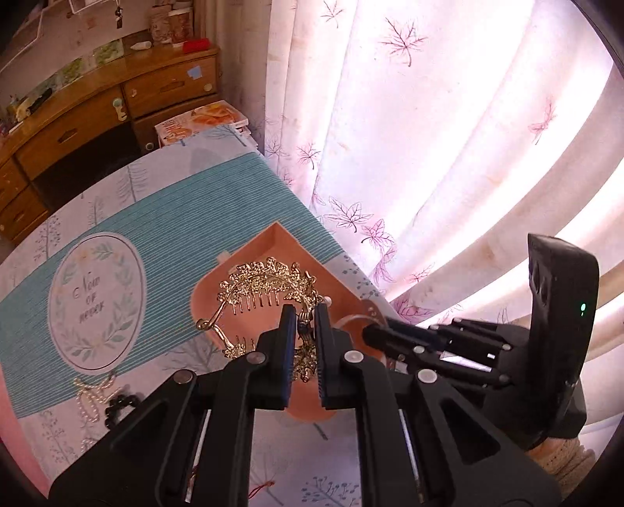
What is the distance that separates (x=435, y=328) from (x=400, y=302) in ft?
0.889

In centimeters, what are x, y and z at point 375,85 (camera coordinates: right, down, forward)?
(9.7, -21.9, 26.9)

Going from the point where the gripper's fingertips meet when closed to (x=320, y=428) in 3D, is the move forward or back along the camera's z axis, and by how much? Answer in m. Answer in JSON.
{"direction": "forward", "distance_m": 0.066}

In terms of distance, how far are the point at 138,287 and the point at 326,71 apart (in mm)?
470

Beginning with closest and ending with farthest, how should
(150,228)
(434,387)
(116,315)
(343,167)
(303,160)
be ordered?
(434,387), (116,315), (150,228), (343,167), (303,160)

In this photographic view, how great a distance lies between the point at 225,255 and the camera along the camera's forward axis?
11.18 inches

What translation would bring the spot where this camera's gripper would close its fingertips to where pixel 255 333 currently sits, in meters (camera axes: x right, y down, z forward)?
(-0.053, 0.060, 0.107)

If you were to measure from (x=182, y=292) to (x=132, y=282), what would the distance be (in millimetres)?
76

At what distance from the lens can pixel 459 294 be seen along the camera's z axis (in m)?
0.273

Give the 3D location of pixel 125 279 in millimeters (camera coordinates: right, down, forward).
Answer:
(-233, 45, 243)

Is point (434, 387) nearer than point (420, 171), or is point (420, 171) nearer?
point (434, 387)

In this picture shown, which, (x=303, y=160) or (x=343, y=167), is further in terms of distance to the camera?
(x=303, y=160)

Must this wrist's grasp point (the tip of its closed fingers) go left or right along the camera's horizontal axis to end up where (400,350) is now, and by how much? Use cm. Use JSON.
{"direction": "right", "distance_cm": 5.7}

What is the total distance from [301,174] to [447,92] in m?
0.449

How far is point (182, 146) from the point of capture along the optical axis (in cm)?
37.6

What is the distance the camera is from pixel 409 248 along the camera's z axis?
0.355 meters

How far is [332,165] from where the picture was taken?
425 mm

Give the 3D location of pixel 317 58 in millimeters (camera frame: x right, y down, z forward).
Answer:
(21, -350, 350)

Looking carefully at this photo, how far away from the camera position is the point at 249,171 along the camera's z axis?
1.186ft

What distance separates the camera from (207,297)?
8.93 inches

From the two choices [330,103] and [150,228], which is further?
[330,103]

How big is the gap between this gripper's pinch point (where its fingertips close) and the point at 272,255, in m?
0.165

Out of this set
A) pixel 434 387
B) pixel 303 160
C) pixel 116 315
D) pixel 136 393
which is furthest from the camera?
pixel 303 160

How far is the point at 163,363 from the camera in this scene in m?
0.205

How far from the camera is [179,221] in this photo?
29.8 cm

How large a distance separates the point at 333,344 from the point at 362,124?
1.100ft

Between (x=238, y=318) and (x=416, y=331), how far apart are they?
0.181m
